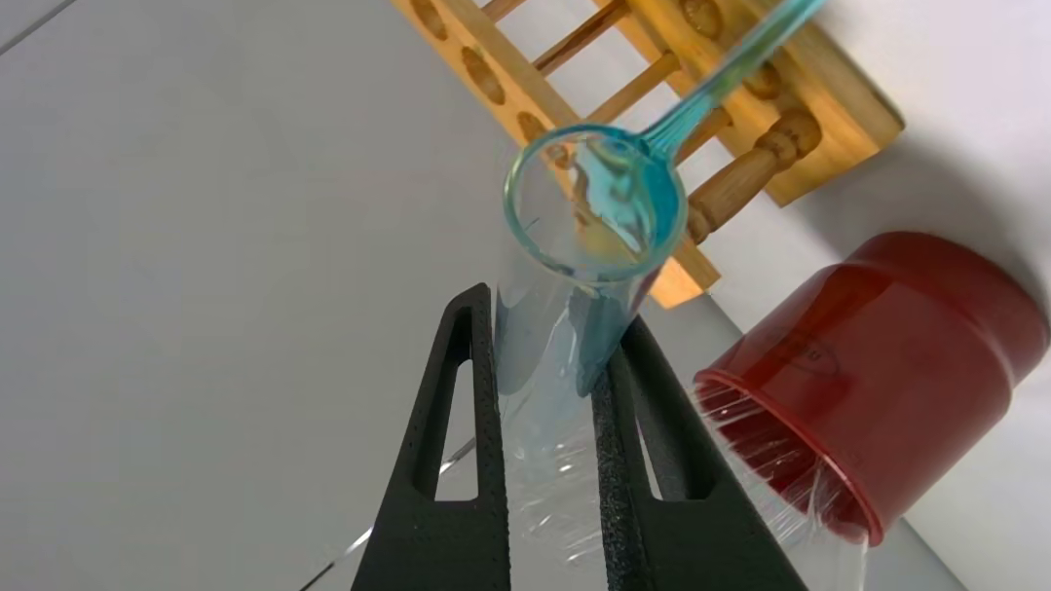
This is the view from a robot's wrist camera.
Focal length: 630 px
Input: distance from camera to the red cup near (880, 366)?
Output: 198 millimetres
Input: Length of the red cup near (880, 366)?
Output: 112 millimetres
